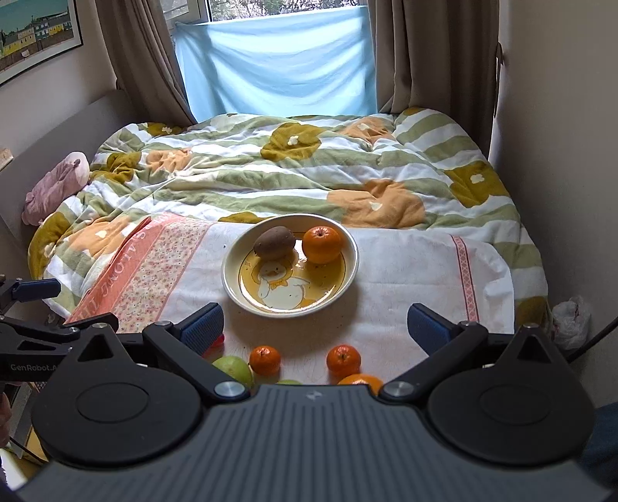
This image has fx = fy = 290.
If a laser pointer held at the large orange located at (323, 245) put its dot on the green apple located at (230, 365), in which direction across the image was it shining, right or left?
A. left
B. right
A
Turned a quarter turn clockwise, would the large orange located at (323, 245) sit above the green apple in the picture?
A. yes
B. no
B
